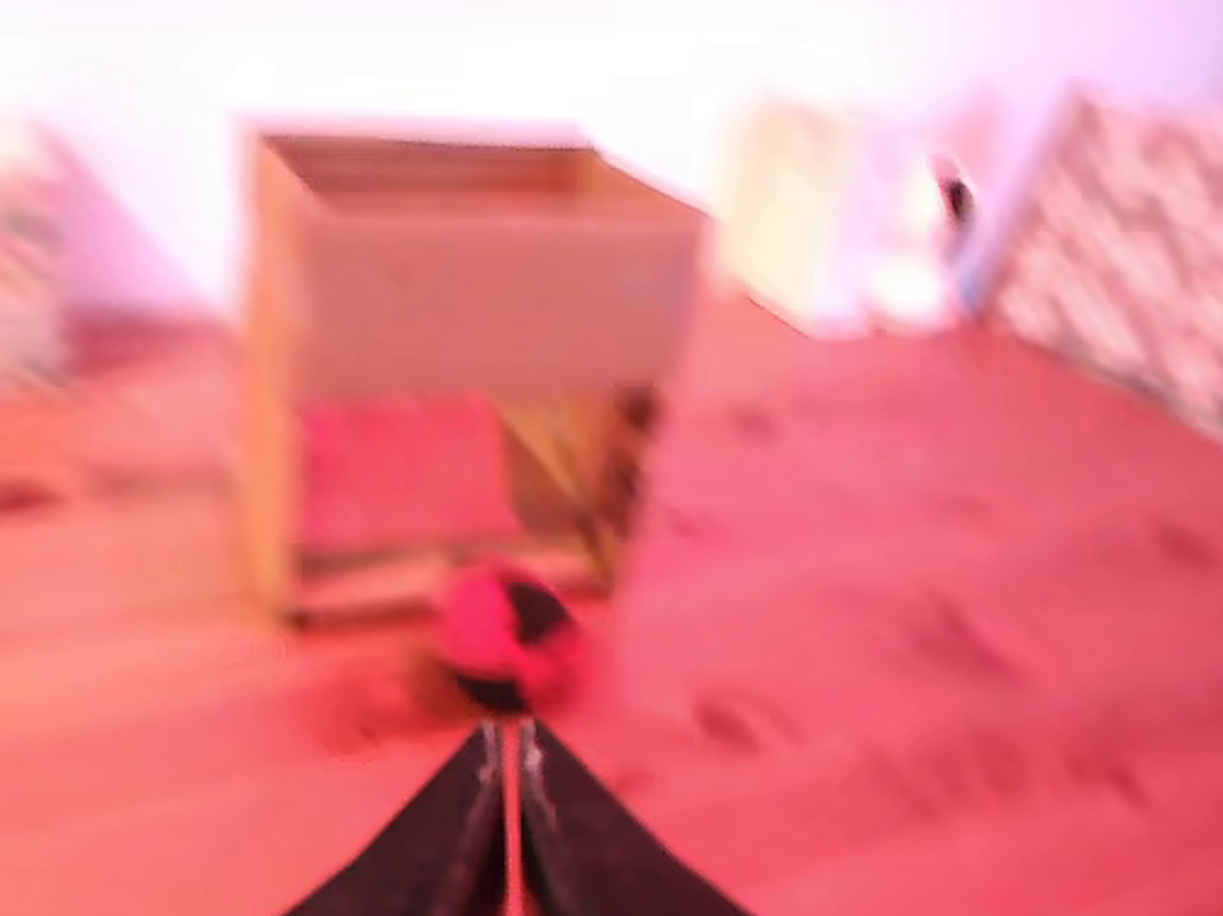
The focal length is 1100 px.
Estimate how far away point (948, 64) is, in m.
0.874
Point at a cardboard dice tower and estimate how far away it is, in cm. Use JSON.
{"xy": [471, 286], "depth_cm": 38.9}
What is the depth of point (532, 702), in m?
0.423
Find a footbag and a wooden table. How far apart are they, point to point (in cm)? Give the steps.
Footbag: pixel (507, 629), depth ≈ 40.6 cm
Wooden table: pixel (946, 724), depth ≈ 44.2 cm
Gap in the image plane ≈ 18.1 cm
Depth gap = 44.2 - 40.6 = 3.6 cm
Distance = sqrt(gap in the image plane^2 + depth gap^2) = sqrt(18.1^2 + 3.6^2) = 18.5 cm
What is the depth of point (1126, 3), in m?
0.910
